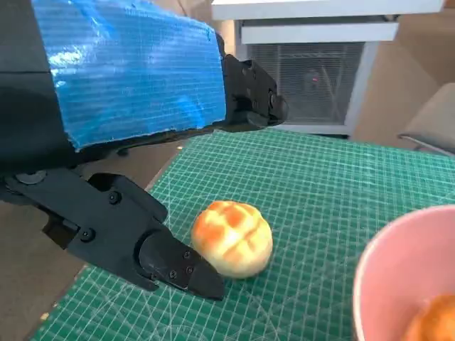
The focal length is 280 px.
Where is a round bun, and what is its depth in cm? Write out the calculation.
Location: (232, 238)
Endpoints: (204, 209), (265, 267)
Apparent size = √((265 - 204)² + (267 - 209)²) = 84 px
Real size ≈ 7.7 cm
Distance = focal length · real size / apparent size = 280 · 7.7 / 84 = 25.7 cm
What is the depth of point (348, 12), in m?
0.928
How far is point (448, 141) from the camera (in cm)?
83.3
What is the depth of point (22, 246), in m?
1.194
